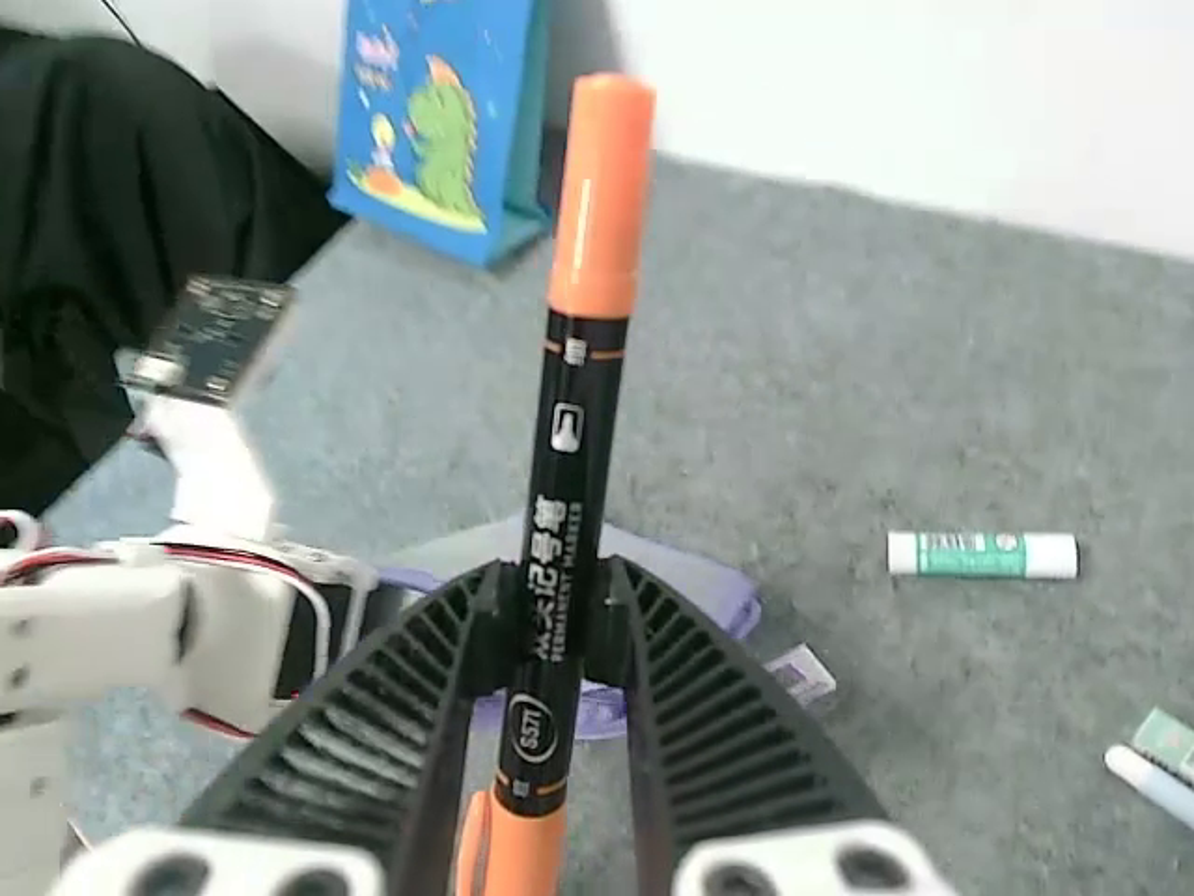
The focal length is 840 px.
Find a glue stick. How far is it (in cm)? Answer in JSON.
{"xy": [984, 551], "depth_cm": 41.2}
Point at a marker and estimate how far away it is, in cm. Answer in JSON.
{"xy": [571, 430], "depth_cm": 12.4}
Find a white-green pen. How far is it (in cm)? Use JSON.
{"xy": [1148, 775], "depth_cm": 33.8}
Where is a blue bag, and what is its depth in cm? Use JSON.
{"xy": [437, 112], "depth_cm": 65.1}
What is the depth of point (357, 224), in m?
0.818
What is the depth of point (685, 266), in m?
0.633
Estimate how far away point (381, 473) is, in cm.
58.6
